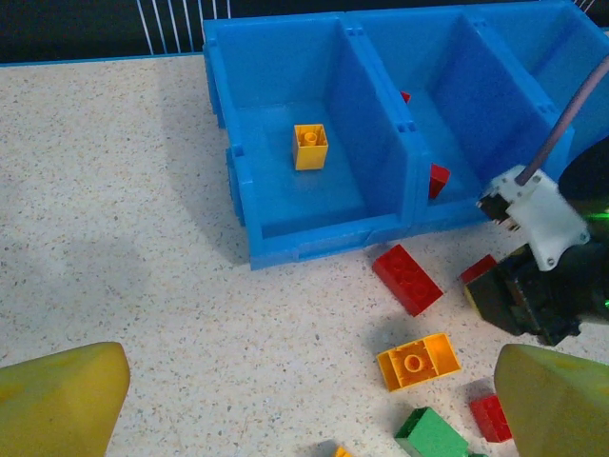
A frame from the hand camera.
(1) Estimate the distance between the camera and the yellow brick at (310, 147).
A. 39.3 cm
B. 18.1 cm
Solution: A
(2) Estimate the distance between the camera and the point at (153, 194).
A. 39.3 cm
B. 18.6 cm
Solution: A
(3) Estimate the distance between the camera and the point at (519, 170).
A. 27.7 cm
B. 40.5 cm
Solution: A
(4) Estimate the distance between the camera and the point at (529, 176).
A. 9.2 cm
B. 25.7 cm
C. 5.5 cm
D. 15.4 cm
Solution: B
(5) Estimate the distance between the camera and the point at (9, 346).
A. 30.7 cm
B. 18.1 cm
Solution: A
